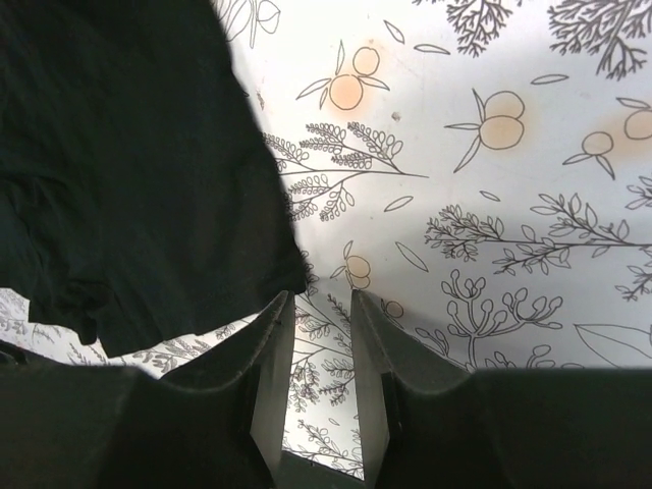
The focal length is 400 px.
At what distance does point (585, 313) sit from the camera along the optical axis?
11.3cm

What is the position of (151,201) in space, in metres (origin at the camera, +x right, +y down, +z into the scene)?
(-0.082, -0.022, 0.187)

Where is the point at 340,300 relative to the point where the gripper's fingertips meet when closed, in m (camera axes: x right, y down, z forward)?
(0.007, 0.001, 0.008)

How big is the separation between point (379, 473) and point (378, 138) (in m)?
0.09

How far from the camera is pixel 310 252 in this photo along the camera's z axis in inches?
6.14

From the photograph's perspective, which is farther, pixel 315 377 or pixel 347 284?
pixel 315 377

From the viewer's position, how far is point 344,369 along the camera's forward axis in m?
0.17

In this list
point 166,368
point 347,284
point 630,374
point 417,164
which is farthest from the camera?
point 166,368

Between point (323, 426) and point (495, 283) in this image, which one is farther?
point (323, 426)

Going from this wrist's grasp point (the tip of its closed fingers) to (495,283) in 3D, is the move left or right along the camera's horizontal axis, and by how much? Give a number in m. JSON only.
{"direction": "right", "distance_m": 0.054}

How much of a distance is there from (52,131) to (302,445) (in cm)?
20.8

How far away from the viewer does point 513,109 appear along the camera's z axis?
10.3cm

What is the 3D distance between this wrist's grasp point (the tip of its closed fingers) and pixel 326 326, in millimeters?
22

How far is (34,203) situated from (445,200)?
24.7cm

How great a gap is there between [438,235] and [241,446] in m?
0.09

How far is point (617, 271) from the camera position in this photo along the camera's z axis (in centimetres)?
10.5

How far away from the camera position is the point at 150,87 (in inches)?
6.36

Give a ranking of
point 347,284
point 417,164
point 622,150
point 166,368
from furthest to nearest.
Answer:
1. point 166,368
2. point 347,284
3. point 417,164
4. point 622,150

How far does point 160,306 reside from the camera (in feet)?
0.71

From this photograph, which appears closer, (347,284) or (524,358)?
(524,358)

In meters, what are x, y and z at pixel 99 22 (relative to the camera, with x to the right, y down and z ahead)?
(-0.093, -0.093, 0.163)

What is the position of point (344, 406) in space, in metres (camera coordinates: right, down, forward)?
(0.008, 0.071, 0.180)

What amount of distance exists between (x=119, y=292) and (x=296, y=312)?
12.0 cm

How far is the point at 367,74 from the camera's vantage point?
119 mm

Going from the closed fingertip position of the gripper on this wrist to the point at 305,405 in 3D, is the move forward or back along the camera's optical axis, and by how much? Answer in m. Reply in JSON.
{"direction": "forward", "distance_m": 0.045}

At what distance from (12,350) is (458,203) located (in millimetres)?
485

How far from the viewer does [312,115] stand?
0.13 meters
